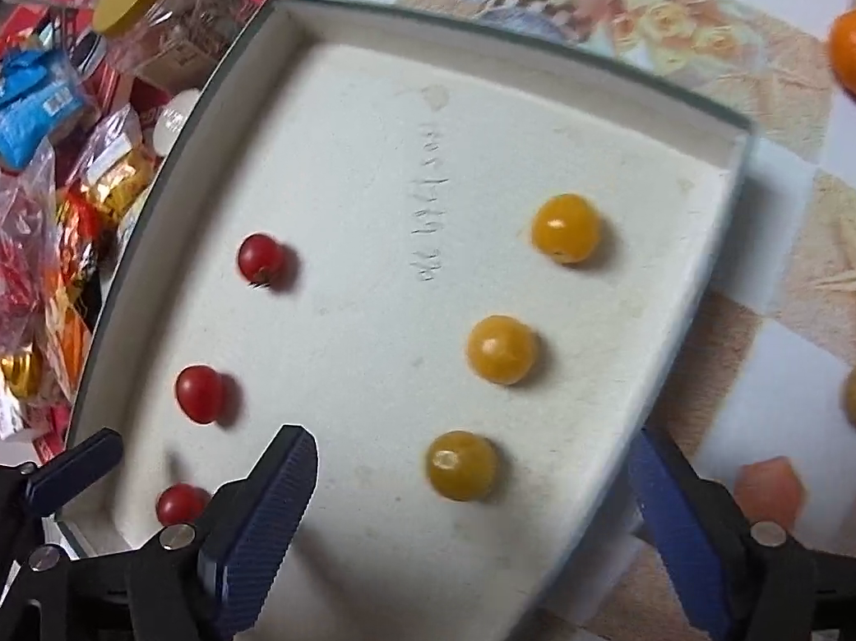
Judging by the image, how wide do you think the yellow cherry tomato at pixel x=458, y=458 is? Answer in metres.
0.023 m
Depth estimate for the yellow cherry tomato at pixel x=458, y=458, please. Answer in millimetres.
151 mm
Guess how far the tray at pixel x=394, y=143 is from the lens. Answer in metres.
0.195 m
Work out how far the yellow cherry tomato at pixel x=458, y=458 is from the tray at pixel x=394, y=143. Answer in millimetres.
124 mm
